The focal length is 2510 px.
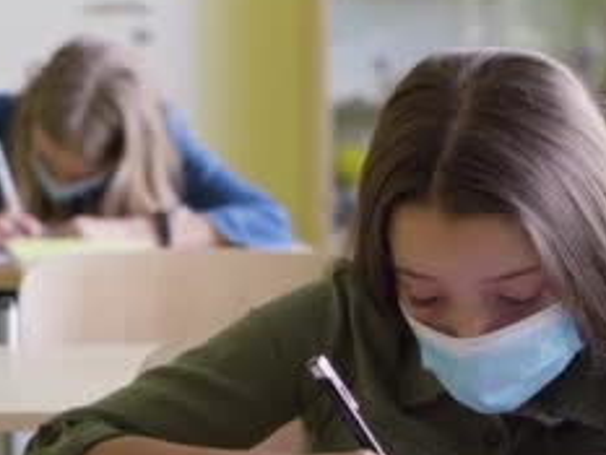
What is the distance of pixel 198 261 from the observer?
120 inches

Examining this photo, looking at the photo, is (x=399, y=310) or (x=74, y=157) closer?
(x=399, y=310)

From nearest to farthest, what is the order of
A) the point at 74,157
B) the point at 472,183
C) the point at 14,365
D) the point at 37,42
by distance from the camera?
the point at 472,183 → the point at 14,365 → the point at 74,157 → the point at 37,42

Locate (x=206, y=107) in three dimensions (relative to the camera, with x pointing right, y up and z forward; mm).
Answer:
(-267, 332, 6962)

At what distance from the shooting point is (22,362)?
288 cm

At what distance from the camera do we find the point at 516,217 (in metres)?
1.82

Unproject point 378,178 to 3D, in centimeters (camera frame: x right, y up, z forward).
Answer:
(6, 4, 189)

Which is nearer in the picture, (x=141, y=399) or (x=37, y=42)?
(x=141, y=399)

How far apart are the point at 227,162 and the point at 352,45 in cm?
48

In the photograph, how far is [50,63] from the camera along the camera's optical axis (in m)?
4.55

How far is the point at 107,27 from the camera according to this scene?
691 cm

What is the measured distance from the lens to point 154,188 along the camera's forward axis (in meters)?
4.54

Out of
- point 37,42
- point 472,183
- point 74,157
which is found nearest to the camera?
point 472,183

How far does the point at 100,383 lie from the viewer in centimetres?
271

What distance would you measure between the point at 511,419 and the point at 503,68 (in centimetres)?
27

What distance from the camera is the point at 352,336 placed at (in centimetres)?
196

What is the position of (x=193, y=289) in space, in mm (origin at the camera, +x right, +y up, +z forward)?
(-133, -76, 3063)

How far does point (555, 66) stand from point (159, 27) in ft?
16.6

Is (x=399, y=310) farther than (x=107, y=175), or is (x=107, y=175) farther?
(x=107, y=175)

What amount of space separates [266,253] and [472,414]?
3.73 ft

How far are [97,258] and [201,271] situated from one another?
129 millimetres

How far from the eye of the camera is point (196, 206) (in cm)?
471

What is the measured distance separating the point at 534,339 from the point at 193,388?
280 mm
